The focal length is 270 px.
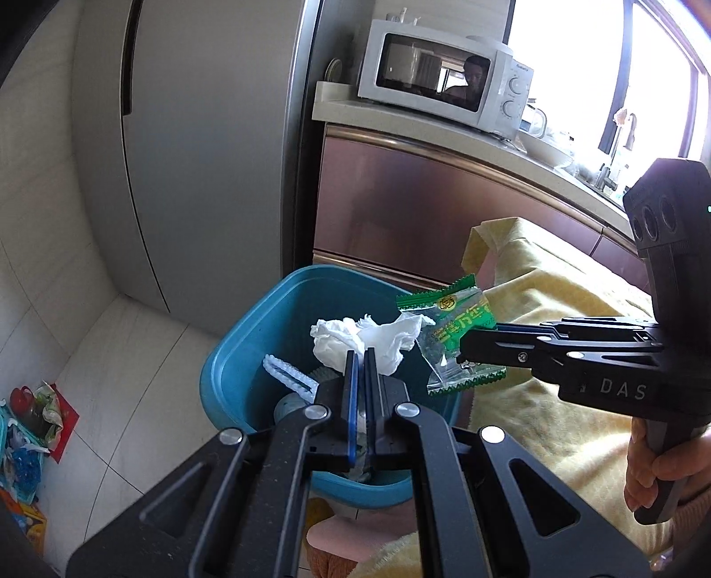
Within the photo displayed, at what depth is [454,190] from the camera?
0.524 m

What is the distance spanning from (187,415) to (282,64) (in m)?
0.960

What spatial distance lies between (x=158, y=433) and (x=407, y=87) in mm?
1245

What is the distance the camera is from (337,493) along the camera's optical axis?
0.426 feet

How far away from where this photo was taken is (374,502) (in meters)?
0.126

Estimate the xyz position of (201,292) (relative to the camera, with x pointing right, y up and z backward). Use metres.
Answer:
(-0.485, -0.013, -0.752)

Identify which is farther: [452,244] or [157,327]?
[157,327]

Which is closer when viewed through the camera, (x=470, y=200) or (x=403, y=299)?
(x=403, y=299)

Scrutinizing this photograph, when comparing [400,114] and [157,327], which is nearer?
[400,114]

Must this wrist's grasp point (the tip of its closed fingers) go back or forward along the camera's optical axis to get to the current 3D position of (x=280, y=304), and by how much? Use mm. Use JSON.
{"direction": "forward", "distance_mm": 128}

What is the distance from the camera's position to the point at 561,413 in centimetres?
13.0

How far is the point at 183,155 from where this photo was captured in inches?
18.46

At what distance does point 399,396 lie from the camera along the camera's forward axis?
90 mm

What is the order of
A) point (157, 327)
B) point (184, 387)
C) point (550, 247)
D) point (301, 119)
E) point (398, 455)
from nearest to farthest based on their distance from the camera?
point (398, 455) → point (550, 247) → point (301, 119) → point (184, 387) → point (157, 327)

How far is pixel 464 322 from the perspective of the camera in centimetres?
15.6

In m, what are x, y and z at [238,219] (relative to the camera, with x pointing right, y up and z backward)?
(-0.269, 0.153, -0.561)

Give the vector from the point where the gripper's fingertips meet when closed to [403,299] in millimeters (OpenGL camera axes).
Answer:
(30, 27, -51)

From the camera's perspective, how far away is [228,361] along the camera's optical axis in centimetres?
20.1

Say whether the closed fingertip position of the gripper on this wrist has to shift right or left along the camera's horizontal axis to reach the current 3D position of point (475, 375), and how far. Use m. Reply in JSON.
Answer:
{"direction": "right", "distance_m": 0.072}

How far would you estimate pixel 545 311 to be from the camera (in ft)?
0.667

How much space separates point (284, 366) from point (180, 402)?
75.6cm

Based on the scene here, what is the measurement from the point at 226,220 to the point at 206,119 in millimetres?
240

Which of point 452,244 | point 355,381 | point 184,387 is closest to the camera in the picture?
point 355,381

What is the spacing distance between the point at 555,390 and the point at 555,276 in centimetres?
14.6

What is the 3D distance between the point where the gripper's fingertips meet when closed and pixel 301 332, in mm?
187

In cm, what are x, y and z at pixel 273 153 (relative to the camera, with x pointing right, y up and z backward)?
(-15.8, 25.1, -45.2)

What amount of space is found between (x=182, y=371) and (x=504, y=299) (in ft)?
3.214
